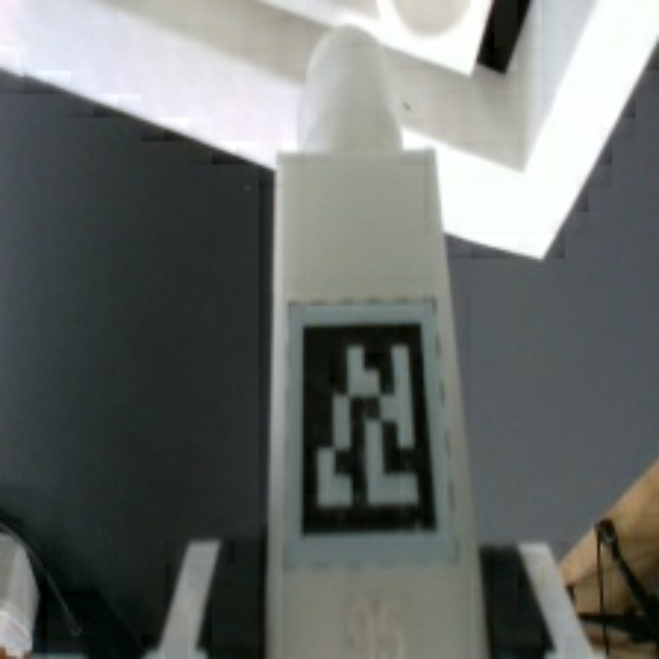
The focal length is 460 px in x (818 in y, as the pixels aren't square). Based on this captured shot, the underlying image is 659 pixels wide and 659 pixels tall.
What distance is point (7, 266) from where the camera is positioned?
22.0 cm

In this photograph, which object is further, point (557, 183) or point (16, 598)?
point (16, 598)

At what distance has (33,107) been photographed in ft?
0.589

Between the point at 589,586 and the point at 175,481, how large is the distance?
2.088 metres

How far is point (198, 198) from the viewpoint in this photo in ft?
0.647

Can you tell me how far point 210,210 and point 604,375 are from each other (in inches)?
7.90

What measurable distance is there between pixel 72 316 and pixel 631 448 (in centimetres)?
30.9

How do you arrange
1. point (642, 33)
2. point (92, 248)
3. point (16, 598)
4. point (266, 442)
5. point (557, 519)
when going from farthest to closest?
1. point (16, 598)
2. point (557, 519)
3. point (266, 442)
4. point (92, 248)
5. point (642, 33)

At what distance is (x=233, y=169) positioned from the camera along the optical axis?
0.190 meters

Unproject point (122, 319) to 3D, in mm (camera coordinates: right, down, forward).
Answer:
(-107, -1, 234)

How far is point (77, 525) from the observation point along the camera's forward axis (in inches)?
13.46

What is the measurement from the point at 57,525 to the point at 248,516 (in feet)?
0.474

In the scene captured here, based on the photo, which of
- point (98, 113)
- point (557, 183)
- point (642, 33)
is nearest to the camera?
point (642, 33)

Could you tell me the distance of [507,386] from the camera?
24.7 cm

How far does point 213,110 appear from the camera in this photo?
0.140m

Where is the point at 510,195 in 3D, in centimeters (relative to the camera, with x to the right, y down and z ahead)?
(5.7, -2.4, 15.2)

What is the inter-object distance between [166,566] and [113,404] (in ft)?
0.432

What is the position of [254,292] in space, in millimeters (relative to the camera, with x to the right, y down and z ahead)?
(-38, -9, 222)

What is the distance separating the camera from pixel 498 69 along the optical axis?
0.539ft

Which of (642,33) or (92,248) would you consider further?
(92,248)

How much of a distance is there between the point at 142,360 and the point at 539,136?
20.2 cm

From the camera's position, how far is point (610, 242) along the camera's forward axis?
0.655 feet

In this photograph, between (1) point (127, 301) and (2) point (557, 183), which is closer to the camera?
(2) point (557, 183)
